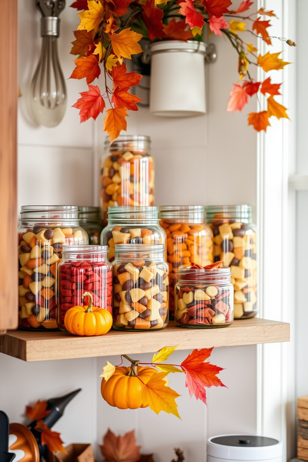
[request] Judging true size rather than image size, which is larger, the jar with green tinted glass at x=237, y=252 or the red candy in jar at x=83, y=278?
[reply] the jar with green tinted glass
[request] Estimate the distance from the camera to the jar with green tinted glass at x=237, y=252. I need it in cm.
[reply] 123.2 centimeters
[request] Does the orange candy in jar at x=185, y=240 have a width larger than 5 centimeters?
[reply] yep
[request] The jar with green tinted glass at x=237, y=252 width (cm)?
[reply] 6.8 centimeters
